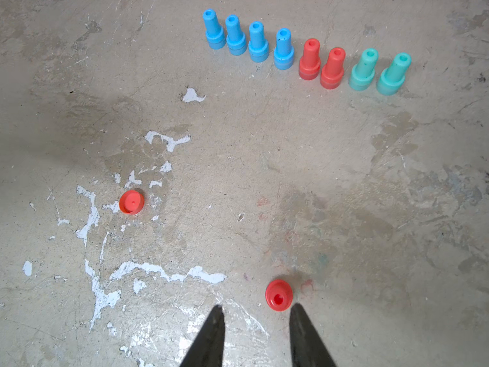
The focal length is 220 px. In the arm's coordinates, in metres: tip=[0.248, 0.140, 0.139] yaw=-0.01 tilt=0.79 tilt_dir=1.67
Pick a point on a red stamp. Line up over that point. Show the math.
Red stamp: at (279, 295)
Going straight down, the gripper lands at: (268, 294)
Gap right in the image ≈ 0.008 m
Gap up in the image ≈ -0.001 m
Image right, in the arm's axes = (cos(yaw), sin(yaw)) = (cos(-0.01), sin(-0.01)) = (1.000, -0.010)
Image up, in the arm's axes = (-sin(yaw), cos(yaw)) = (0.010, 1.000)
Move = gap right × image right + gap up × image up = 0.008 × (1.000, -0.010) + (-0.001) × (0.010, 1.000) = (0.008, -0.001) m
Goal = tip + move = (0.248, 0.140) + (0.008, -0.001) = (0.256, 0.139) m
Distance to move = √(0.008² + (-0.001)²) = 0.008 m
Lined up before moving (within 0.02 m)? 0.008 < 0.02, so yes
